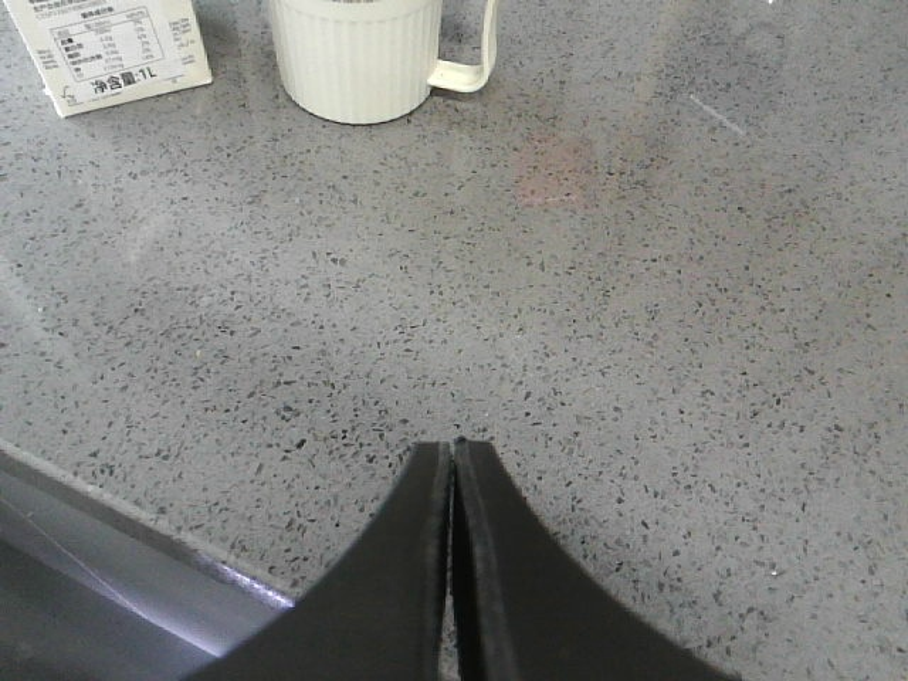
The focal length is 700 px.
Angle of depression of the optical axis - 56°
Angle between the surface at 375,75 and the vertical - 3°
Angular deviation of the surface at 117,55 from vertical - 6°
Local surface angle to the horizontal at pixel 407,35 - 90°
